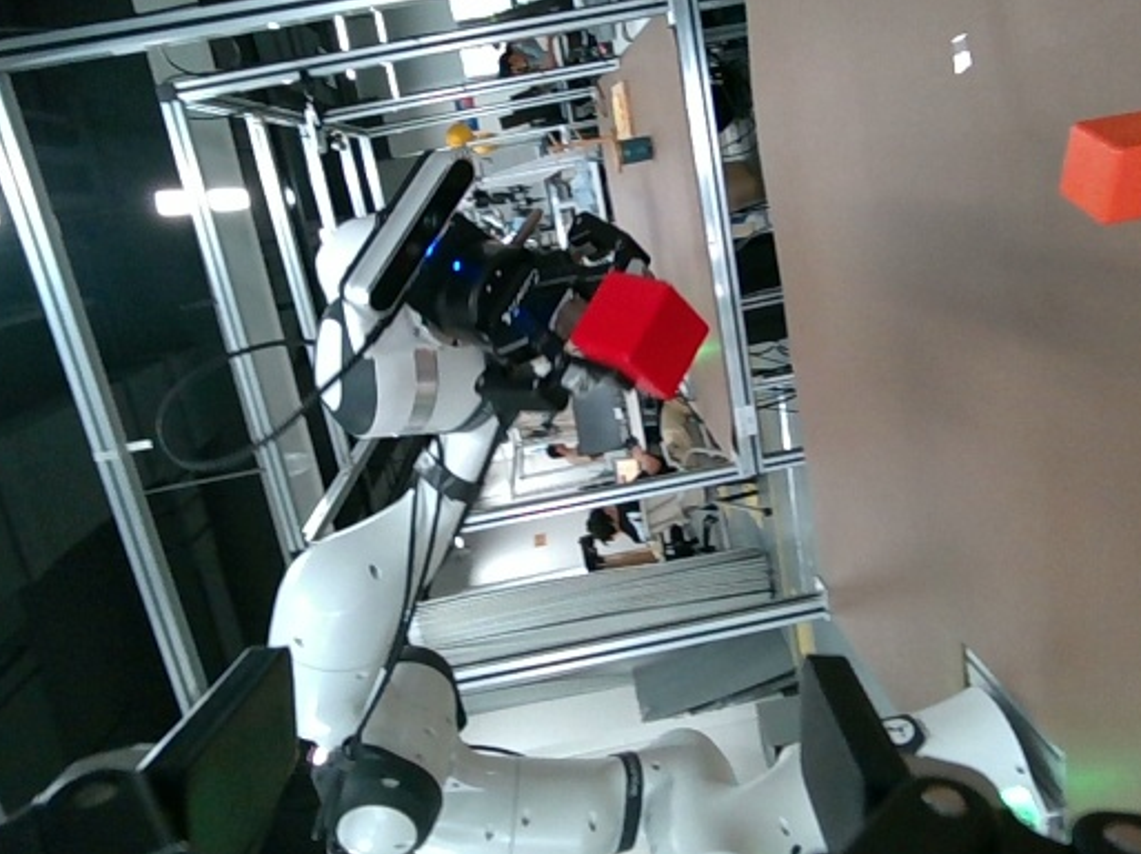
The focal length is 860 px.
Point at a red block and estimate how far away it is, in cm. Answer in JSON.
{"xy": [1126, 160], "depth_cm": 50.0}
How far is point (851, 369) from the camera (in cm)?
121.3
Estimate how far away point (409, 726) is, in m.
0.663
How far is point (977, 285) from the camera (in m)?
0.799
